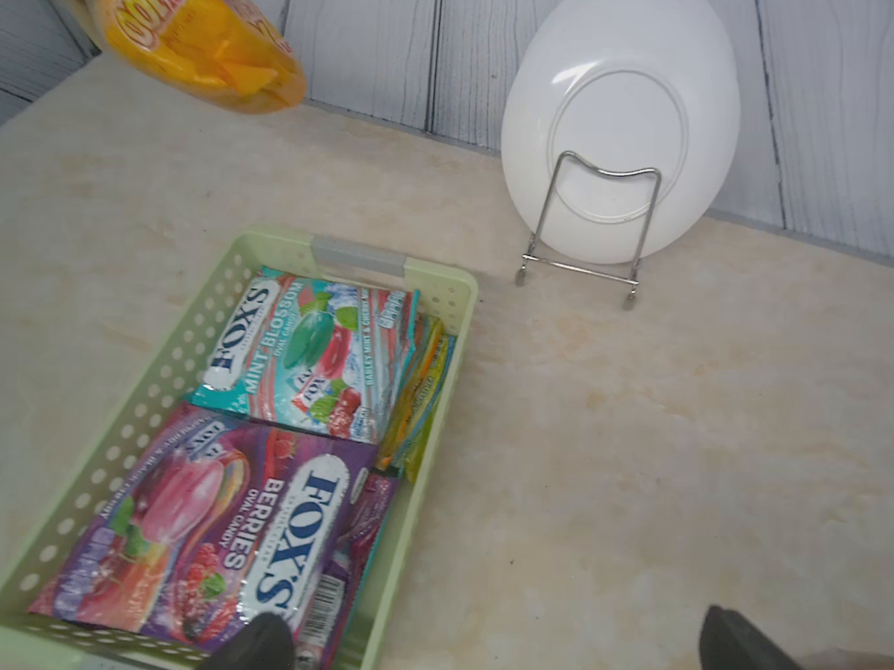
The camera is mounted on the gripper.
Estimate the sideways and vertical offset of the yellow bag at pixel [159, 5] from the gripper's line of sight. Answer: 20 centimeters left; 15 centimeters up.
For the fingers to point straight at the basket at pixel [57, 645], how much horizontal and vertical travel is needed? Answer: 23 centimeters left; 13 centimeters down.
